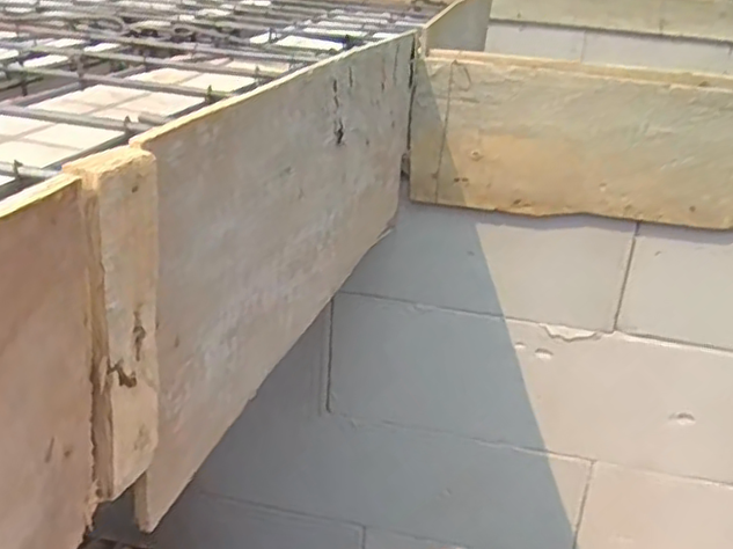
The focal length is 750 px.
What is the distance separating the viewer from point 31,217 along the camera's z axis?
239 mm

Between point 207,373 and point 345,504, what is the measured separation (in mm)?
819

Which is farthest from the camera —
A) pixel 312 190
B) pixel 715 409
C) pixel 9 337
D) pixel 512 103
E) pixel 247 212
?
pixel 715 409

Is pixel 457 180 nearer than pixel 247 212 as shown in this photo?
No

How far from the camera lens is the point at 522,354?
3.339ft

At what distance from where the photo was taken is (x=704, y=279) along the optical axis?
0.942m

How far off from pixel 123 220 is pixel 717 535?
993 millimetres

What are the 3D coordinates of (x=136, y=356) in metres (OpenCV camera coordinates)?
(-0.098, 0.035, 0.316)

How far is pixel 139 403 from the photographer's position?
0.327m

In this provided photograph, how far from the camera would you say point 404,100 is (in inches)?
34.68

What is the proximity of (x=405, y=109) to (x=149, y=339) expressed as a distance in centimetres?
63.3

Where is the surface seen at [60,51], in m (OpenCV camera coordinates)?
(-0.321, -0.234, 0.784)

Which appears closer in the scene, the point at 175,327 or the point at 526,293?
the point at 175,327

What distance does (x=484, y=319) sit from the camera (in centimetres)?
101.1

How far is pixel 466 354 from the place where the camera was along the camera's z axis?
104.1 cm

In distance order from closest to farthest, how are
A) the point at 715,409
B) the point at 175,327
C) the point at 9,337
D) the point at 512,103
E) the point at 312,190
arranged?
the point at 9,337 < the point at 175,327 < the point at 312,190 < the point at 512,103 < the point at 715,409

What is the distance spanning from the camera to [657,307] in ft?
3.202

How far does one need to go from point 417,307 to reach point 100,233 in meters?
0.778

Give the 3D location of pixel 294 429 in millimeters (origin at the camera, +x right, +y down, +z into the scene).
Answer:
(-112, 242, 1169)

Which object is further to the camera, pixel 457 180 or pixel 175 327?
pixel 457 180

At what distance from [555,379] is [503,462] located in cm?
16.1

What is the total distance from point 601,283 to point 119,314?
2.579ft

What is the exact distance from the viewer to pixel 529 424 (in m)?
1.054
